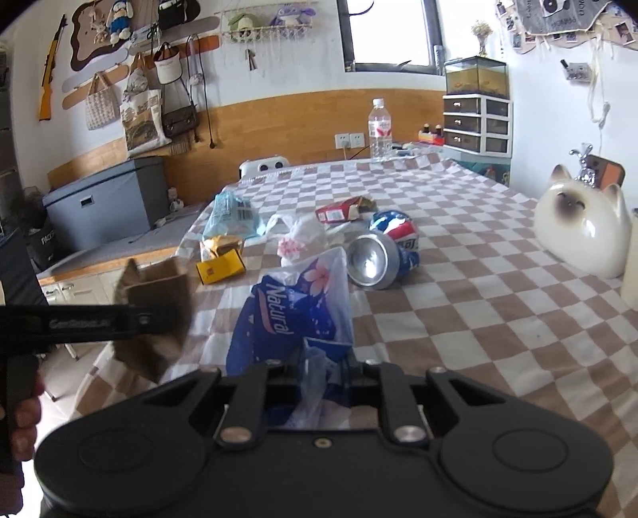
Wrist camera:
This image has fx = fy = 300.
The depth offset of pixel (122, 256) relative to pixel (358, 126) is -0.43 meters.
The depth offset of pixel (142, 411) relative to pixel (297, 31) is -1.18 meters.
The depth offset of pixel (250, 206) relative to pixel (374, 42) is -0.91 meters.
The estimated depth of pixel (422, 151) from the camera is 1.40 meters.
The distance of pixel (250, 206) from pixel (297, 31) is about 1.46 meters.
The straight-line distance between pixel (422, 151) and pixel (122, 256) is 1.58 meters.
